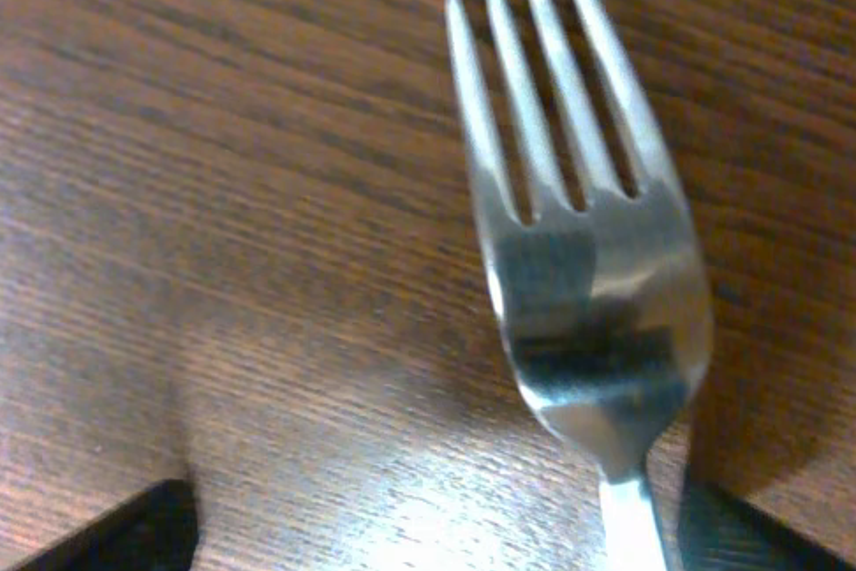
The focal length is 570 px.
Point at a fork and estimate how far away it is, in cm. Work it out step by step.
Pixel: (599, 291)
Edges: (496, 318), (703, 274)
Apparent size = sqrt((703 - 496)^2 + (318 - 274)^2) = 212 px
Actual size: about 2.7 cm
Depth = focal length * actual size / apparent size = 570 * 2.7 / 212 = 7.3 cm
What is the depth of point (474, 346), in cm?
9.0
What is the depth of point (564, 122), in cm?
7.9
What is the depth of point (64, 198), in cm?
8.5
